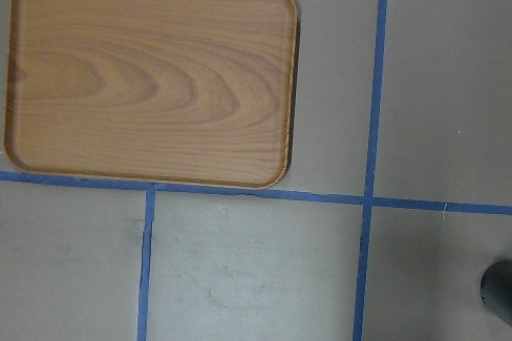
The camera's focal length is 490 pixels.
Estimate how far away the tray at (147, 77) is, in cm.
53.3
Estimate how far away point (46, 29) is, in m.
0.53
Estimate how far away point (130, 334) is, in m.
0.55
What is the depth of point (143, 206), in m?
0.54
